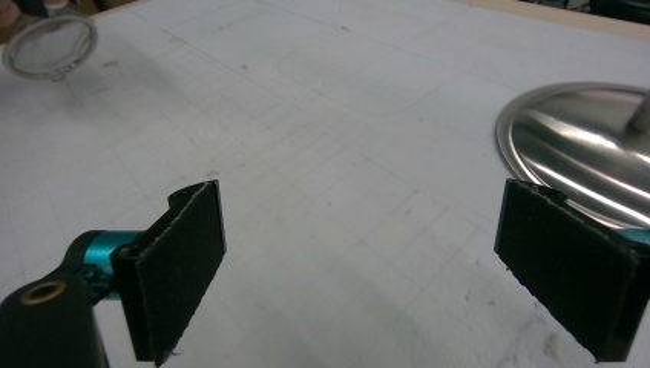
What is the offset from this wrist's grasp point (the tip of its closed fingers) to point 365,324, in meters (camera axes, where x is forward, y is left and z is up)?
(0.034, -0.009, -0.055)

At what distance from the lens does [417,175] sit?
204 millimetres

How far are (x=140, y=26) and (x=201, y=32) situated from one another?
10.4 cm

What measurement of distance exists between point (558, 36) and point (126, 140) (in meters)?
0.388

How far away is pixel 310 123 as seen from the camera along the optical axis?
0.822ft

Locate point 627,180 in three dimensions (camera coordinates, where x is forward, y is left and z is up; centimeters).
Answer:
(17.6, -16.1, 0.2)

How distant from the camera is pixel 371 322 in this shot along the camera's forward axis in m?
0.147

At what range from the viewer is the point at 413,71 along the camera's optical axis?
0.944ft

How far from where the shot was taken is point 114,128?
0.893ft

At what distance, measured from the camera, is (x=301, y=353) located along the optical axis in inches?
5.55

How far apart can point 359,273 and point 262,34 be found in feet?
1.021

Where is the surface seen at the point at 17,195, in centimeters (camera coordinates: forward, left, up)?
(22.7, 21.1, -0.8)

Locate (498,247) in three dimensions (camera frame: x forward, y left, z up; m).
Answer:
(0.096, -0.050, -0.019)

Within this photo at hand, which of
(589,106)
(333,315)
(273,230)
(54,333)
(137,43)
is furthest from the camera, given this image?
(137,43)

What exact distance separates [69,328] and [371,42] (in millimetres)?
339

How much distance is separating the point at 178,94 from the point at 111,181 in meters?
0.108

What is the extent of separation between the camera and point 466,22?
0.345 m

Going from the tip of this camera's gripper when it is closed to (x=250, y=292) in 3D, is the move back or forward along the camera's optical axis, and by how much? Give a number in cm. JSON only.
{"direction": "forward", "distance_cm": 5.0}

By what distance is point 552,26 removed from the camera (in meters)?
0.320

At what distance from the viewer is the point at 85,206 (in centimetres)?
21.4

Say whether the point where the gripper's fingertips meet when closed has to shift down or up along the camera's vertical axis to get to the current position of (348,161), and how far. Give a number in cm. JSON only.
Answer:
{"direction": "up", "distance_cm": 2.1}

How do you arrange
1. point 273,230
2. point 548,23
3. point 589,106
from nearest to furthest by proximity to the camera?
point 273,230 → point 589,106 → point 548,23

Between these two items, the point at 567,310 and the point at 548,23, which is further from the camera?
the point at 548,23

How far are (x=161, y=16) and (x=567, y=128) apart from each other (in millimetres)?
486

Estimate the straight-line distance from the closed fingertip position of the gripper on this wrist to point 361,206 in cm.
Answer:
8.1

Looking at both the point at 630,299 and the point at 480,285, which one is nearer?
the point at 630,299

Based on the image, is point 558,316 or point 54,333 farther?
point 558,316
